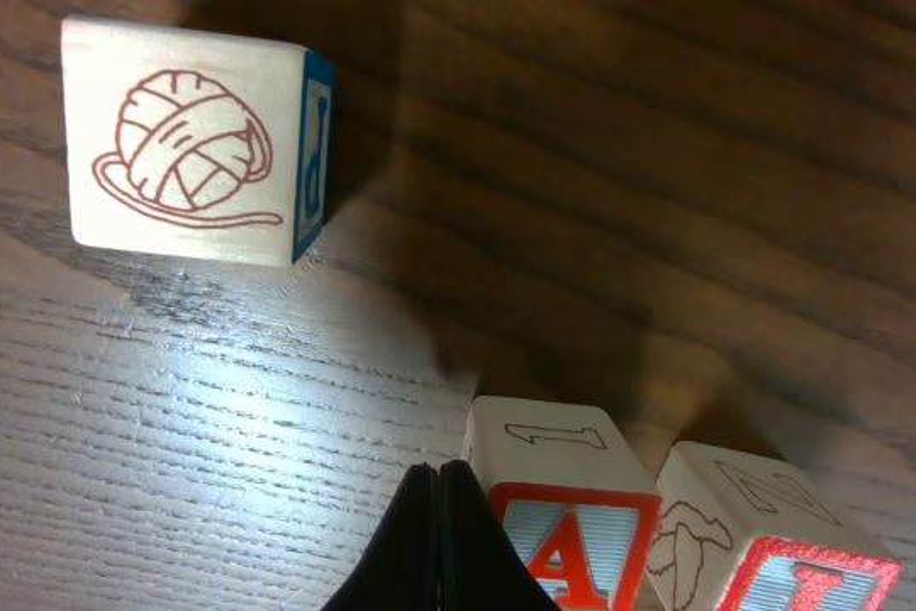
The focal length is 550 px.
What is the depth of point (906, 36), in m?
0.098
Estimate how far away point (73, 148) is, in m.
0.070
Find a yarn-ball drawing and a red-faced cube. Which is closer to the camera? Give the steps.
Yarn-ball drawing: pixel (192, 151), depth: about 7.1 cm
Red-faced cube: pixel (562, 476), depth: about 9.4 cm
Compare the depths: 7.1 < 9.4
Closer: yarn-ball drawing
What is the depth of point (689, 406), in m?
0.120
